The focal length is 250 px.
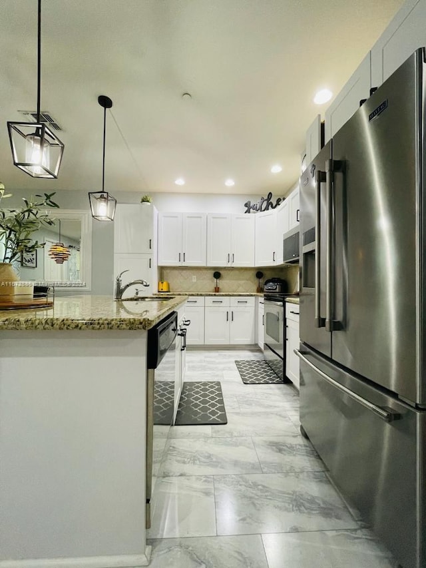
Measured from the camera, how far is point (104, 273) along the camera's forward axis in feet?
15.8

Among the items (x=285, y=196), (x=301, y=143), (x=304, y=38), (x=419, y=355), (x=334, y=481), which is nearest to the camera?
(x=419, y=355)

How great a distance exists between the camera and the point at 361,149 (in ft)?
3.47

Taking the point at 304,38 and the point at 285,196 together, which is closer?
the point at 304,38

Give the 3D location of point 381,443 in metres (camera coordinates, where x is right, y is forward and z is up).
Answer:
(0.63, 0.95, -0.60)

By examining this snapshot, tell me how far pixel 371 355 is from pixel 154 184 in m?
4.43

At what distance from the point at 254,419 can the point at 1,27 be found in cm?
353

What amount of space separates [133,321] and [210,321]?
11.4 feet

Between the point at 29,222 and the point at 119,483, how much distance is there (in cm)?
117

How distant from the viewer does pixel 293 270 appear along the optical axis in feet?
14.8

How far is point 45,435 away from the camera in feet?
2.91

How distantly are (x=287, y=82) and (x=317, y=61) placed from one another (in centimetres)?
28

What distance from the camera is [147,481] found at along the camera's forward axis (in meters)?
0.96

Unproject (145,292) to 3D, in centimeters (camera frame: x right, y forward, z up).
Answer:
(-113, 422, -14)

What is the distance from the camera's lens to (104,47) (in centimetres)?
200

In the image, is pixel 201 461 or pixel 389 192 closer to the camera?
pixel 389 192

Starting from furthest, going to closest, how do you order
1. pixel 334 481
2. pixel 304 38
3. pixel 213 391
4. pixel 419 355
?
1. pixel 213 391
2. pixel 304 38
3. pixel 334 481
4. pixel 419 355

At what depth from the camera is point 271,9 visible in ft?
5.54

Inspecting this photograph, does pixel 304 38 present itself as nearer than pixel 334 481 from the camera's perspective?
No

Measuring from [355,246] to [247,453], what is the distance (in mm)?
1396

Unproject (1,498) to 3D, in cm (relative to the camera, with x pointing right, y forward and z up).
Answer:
(-74, 88, -75)

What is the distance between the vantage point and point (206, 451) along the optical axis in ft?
5.30

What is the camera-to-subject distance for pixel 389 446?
0.91m
